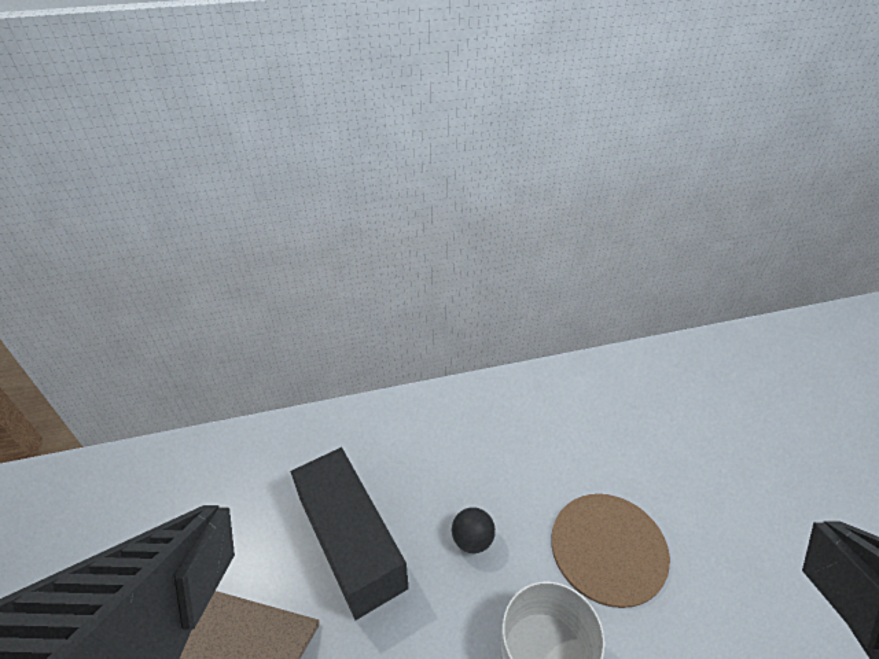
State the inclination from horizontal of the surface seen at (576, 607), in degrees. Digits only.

87

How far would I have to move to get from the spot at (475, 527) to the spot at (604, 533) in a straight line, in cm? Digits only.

11.3

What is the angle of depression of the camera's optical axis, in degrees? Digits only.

44

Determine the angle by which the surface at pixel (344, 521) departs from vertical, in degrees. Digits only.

90

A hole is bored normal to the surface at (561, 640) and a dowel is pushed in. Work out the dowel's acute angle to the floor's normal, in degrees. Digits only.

0

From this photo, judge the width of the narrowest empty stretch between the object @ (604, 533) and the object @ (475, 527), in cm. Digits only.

4.9

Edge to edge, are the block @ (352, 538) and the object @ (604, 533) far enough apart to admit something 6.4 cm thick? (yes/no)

yes

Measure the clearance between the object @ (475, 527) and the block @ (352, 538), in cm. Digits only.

4.6

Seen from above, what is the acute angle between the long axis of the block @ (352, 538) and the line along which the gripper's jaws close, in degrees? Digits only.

58

